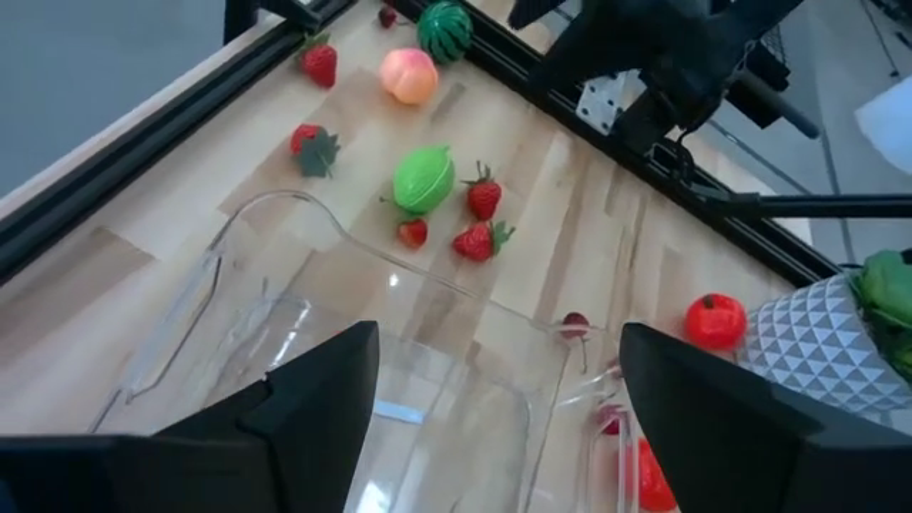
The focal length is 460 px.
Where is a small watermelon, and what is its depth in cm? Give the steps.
Location: (443, 26)
Edge pixels: (416, 32), (472, 32)
Size in the image = 472 - 416 = 56 px
Physical size ≈ 6.0 cm
Distance = focal length * physical size / size in the image = 460 * 6.0 / 56 = 49.3 cm
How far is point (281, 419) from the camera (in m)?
0.06
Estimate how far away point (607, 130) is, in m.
0.57
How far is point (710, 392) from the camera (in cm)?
7.4
